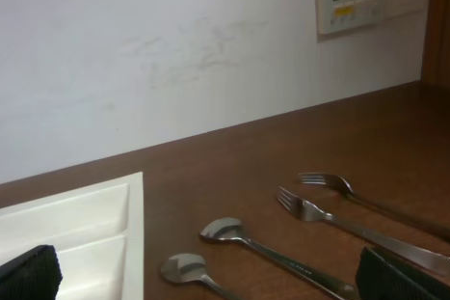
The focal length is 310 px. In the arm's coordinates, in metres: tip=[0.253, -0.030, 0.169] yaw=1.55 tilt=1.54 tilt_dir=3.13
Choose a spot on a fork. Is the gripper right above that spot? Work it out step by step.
Fork: at (439, 263)
Spot straight below the gripper: below the image
Gap right in the image ≈ 0.177 m
Gap up in the image ≈ 0.133 m
Image right, in the arm's axes = (cos(yaw), sin(yaw)) = (cos(1.55), sin(1.55)) = (0.021, 1.000)
Image up, in the arm's axes = (-sin(yaw), cos(yaw)) = (-1.000, 0.021)
Move = gap right · image right + gap up · image up = 0.177 · (0.021, 1.000) + 0.133 · (-1.000, 0.021) = (-0.129, 0.180) m
New position = tip + move = (0.253, -0.030) + (-0.129, 0.180) = (0.124, 0.150) m
Distance to move = √((-0.129)² + 0.180²) = 0.221 m
Lined up (within 0.02 m)? 0.221 ≥ 0.02, so no
